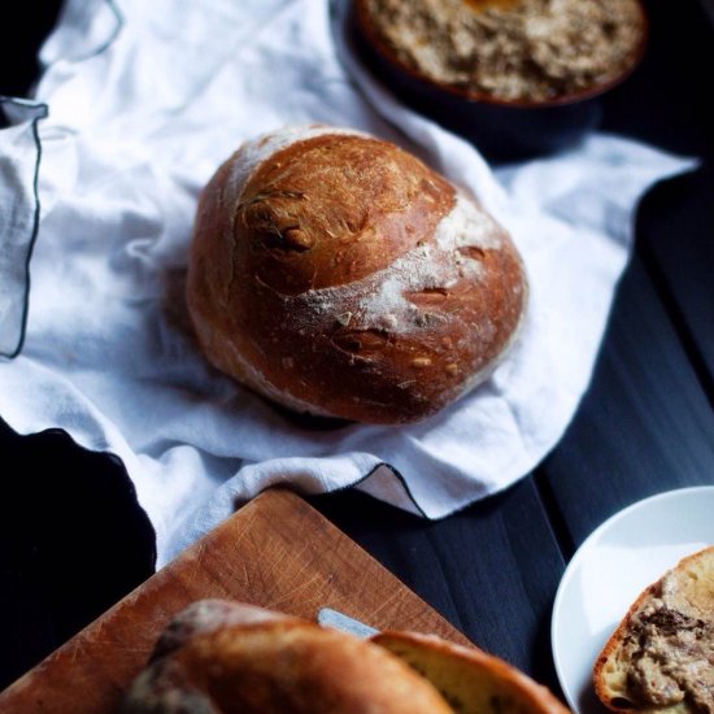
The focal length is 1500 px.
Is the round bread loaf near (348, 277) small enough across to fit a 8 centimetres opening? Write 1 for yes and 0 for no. 0
